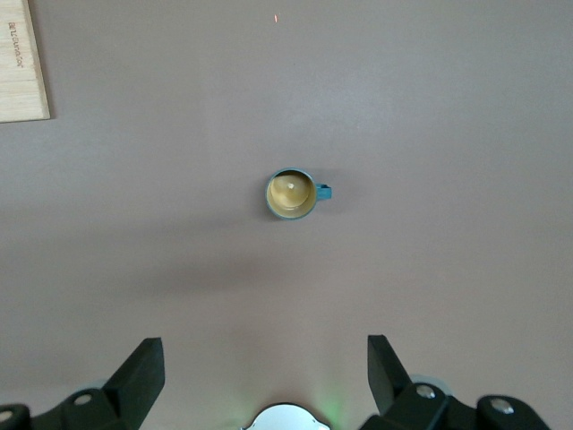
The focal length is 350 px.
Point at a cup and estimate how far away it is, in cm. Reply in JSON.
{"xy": [293, 193], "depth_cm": 63.0}
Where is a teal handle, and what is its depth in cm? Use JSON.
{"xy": [323, 190], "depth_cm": 61.0}
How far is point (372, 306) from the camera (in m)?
0.677
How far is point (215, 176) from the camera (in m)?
0.634
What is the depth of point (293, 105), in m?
0.610
